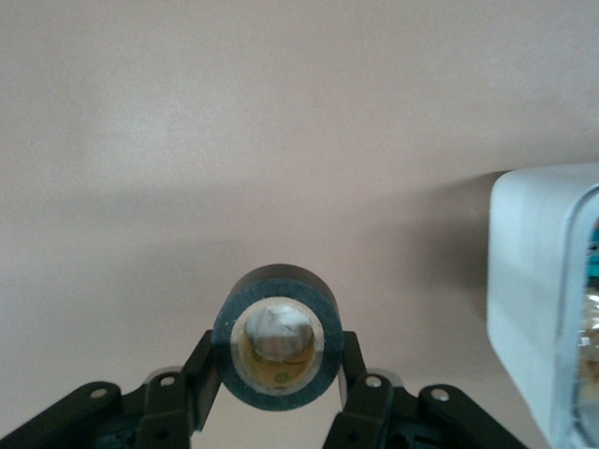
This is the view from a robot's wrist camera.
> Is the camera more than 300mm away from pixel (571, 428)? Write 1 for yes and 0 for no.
0
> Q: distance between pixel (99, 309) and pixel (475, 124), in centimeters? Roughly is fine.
Roughly 36cm in a straight line.
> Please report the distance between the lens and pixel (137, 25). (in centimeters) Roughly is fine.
Roughly 28cm.
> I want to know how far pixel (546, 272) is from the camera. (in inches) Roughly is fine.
Roughly 7in from the viewpoint.
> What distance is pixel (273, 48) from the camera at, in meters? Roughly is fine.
Pixel (273, 48) sits about 0.27m away.
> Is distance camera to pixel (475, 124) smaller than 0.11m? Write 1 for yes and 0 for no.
0
